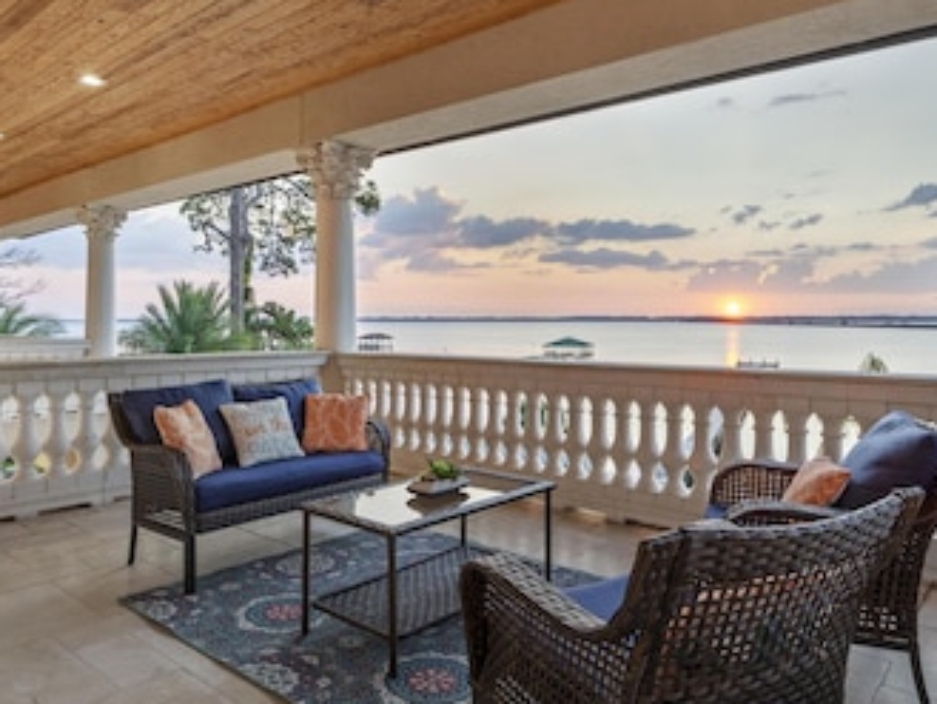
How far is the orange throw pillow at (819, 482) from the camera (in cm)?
243.8
